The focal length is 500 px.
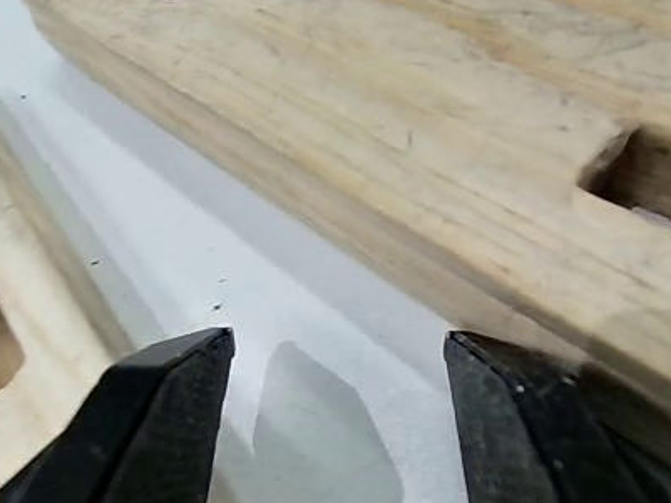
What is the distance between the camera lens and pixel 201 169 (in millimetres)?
145

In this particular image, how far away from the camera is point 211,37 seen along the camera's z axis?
126 mm

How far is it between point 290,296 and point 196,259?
2.8 cm

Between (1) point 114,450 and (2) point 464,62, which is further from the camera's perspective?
(2) point 464,62

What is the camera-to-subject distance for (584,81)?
8.9 centimetres

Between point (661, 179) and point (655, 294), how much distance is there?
0.091 feet

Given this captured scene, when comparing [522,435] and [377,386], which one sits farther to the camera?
[377,386]

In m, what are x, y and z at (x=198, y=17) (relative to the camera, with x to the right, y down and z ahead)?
(-0.033, -0.055, 0.131)

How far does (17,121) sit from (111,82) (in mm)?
42

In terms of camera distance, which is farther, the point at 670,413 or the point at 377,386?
the point at 377,386

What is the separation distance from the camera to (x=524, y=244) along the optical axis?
0.077 meters

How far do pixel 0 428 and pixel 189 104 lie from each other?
0.261 feet

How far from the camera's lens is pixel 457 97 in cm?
9.4

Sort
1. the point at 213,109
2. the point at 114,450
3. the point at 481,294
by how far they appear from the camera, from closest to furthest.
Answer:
the point at 114,450, the point at 481,294, the point at 213,109

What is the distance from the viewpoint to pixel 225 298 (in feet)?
0.401

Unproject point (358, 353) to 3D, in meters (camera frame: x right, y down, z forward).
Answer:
(0.005, 0.022, 0.107)

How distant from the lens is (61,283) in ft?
0.359

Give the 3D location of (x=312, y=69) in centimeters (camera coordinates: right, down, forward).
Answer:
(-0.5, -3.7, 11.0)

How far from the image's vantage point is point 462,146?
0.089 metres

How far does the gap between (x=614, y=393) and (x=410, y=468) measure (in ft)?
0.130

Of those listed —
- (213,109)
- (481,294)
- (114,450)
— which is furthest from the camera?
(213,109)

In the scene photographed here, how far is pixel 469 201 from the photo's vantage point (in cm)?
8.3
